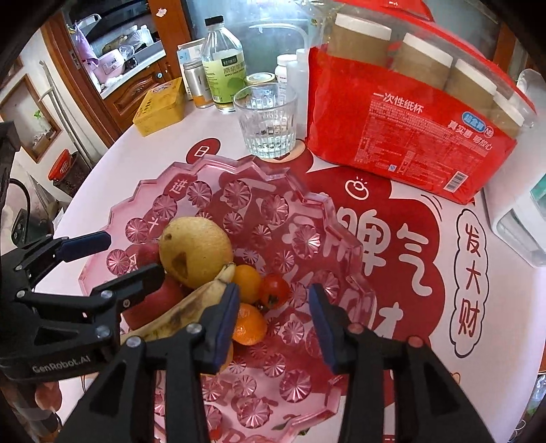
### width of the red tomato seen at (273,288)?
The real-world width of the red tomato seen at (273,288) is close to 2.7 cm.

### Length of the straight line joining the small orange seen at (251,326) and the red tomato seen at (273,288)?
The real-world distance between the small orange seen at (251,326) and the red tomato seen at (273,288) is approximately 3.7 cm.

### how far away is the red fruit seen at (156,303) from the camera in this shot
From where the picture was taken, the red fruit seen at (156,303) is about 14.3 cm away.

